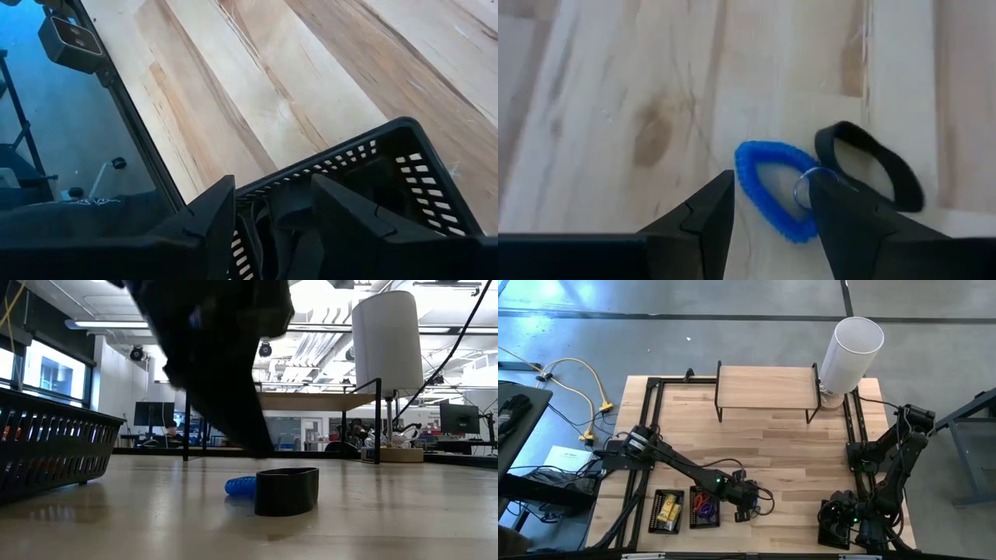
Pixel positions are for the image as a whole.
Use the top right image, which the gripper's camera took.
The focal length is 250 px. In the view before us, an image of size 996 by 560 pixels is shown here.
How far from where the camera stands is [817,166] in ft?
0.418

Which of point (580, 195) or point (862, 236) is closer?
point (862, 236)

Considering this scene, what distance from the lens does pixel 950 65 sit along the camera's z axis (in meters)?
0.150

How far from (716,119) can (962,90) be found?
0.146 metres

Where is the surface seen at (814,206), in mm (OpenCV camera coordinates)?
(26, 25, 99)

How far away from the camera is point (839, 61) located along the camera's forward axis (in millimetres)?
146

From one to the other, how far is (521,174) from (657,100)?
0.075 meters

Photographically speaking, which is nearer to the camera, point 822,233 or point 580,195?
point 822,233

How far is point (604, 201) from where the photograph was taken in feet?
0.407

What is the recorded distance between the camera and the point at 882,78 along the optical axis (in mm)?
146

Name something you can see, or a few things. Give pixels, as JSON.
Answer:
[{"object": "small metal ring", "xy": [802, 191]}]

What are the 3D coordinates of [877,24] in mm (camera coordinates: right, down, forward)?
(79, -72, 152)

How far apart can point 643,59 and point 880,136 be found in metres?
0.138

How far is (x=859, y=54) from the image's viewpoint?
0.485 ft

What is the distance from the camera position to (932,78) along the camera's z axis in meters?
0.148

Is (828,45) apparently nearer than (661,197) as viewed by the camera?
No

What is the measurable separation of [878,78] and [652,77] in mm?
128

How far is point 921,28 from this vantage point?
0.154 metres
